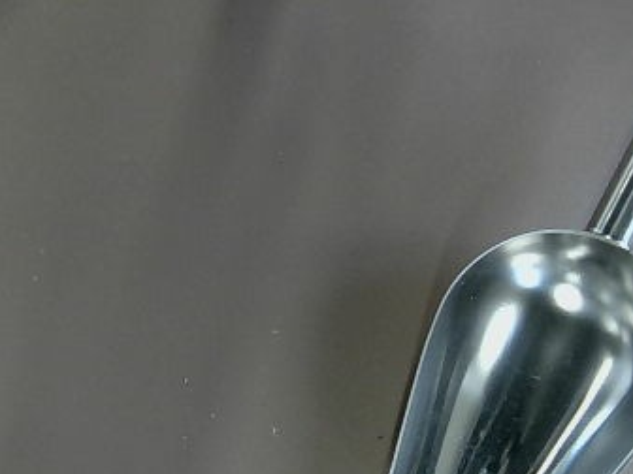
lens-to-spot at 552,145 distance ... 15.0 inches
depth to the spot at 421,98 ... 15.1 inches
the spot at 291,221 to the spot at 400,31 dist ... 3.8 inches
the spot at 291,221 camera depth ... 14.9 inches
